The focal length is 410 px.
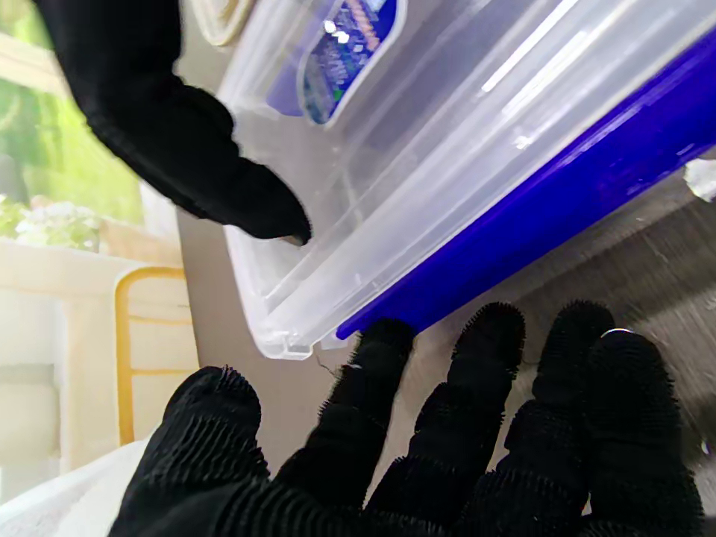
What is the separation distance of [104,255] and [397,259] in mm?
390

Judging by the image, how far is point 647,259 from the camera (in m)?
0.118

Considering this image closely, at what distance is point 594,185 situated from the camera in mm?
99

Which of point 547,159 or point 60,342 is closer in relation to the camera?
point 547,159

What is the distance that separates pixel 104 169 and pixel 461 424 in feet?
1.552

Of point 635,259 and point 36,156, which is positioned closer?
point 635,259

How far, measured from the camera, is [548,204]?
4.04 inches

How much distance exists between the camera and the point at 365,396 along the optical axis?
133 mm

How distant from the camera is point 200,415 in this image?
0.097 meters

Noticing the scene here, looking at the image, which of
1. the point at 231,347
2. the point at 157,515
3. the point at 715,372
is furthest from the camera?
the point at 231,347

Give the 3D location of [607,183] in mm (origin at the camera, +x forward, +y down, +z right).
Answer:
(99, -21, 63)

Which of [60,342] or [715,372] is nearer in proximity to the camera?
[715,372]

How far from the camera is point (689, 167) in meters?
0.111

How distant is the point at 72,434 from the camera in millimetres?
324

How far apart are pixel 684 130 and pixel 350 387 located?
0.116 meters

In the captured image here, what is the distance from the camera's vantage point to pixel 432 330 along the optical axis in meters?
0.180

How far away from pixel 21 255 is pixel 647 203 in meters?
0.438

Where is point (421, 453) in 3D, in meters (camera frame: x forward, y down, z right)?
(0.114, 0.053, 0.018)

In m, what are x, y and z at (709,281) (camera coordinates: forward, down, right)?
(0.106, 0.004, 0.099)

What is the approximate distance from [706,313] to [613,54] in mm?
78

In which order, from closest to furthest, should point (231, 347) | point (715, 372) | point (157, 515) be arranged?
point (157, 515) → point (715, 372) → point (231, 347)

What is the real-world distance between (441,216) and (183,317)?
398 mm

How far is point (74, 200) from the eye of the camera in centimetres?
41.3
